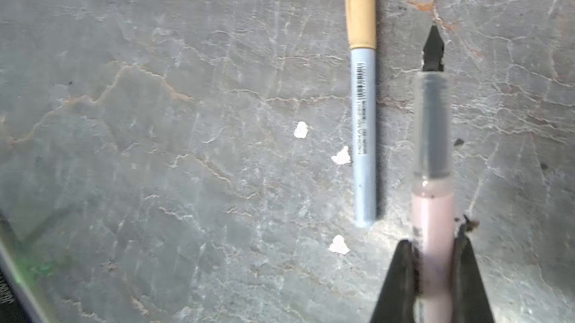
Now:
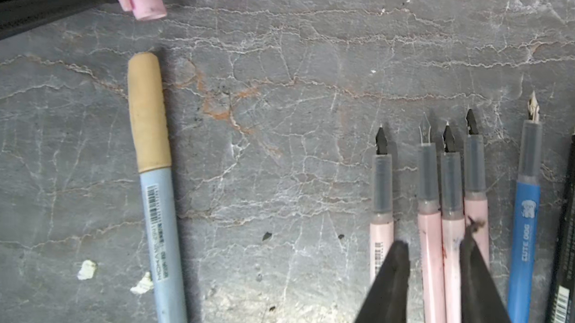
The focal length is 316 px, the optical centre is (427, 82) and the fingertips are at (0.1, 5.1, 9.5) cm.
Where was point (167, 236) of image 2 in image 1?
[368, 115]
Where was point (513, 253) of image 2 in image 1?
out of view
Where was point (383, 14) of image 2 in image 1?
out of view
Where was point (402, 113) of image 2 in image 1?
out of view
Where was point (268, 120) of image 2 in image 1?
[473, 17]
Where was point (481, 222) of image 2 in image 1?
out of view
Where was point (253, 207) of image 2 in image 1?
[447, 109]
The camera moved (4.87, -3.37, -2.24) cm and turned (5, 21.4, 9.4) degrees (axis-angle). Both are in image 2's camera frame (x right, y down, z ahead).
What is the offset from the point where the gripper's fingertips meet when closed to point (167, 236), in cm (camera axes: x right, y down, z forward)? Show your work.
Match in image 1: (368, 115)
Lens distortion: small
With the camera's turn undone = (368, 115) rotated by (-5, -21.4, -9.4) degrees = (238, 173)
Disparity in x = 238 - 167 = 71 px
Pixels from centre = 238 - 427 = -189 px
Depth = (focal length * move right - pixels from centre * move ahead) / disparity = (316 * 4.87 - (-189) * (-2.24)) / 71 = (1538.92 - 423.36) / 71 = 1115.56 / 71 = 15.7 cm
Right of the camera ≈ -13.0 cm
Down from the camera ≈ 7.2 cm
From the fingertips = (right, down, depth) - fingertips = (-13.0, 7.2, 15.7) - (0.1, 5.1, 9.5) = (-13.1, 2.1, 6.2) cm
Between the fingers? no
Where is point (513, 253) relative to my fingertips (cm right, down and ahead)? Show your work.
Match in image 1: out of view, so can't triangulate
Depth by eye ≈ 15.8 cm
Right of the camera ≈ 4.3 cm
Down from the camera ≈ 8.0 cm
From the fingertips = (right, down, depth) - fingertips = (4.3, 8.0, 15.8) - (0.1, 5.1, 9.5) = (4.2, 2.9, 6.3) cm
Between the fingers? no
